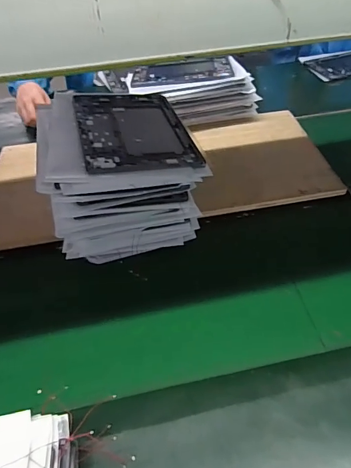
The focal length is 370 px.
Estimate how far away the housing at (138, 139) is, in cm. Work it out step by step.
Edge pixels: (71, 96), (205, 166)
True size ~ 25.3 cm
Size in the image = sqrt((205 - 71)**2 + (166 - 96)**2) = 151 px
Depth = focal length * true size / size in the image = 370 * 25.3 / 151 = 62.0 cm
